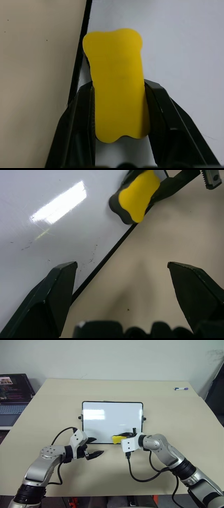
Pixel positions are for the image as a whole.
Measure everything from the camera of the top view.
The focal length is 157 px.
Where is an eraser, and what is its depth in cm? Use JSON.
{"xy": [115, 68], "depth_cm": 8.7}
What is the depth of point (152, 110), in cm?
7.7
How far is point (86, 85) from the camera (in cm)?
9.0
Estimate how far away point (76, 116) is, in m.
0.066
